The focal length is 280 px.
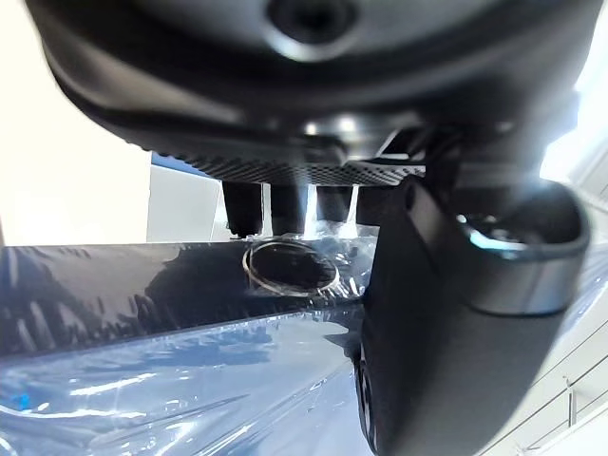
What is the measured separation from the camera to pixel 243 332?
73 mm

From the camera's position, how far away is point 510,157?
47mm

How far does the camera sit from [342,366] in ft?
0.30

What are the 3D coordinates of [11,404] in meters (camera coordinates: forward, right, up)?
(0.061, -0.068, -0.036)

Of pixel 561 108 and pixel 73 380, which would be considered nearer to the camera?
pixel 561 108

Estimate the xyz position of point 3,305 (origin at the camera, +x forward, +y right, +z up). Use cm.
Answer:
(6.3, -7.2, -1.4)

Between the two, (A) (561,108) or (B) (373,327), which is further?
(B) (373,327)

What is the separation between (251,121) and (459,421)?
70 mm

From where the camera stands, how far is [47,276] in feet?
0.23

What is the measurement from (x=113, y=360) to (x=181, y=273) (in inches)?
1.01

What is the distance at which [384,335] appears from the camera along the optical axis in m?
0.07

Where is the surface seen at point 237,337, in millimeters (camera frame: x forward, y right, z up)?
(73, -21, -25)

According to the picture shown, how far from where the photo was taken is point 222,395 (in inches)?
3.21

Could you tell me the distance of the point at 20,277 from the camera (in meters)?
0.07

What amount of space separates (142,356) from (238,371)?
0.03 meters

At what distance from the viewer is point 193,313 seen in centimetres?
7.2

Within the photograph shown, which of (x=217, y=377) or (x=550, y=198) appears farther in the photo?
(x=217, y=377)

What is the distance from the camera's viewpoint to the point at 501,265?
0.135 feet

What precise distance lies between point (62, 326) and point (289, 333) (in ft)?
0.17

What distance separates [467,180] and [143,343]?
0.08 m

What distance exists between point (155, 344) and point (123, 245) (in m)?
0.04
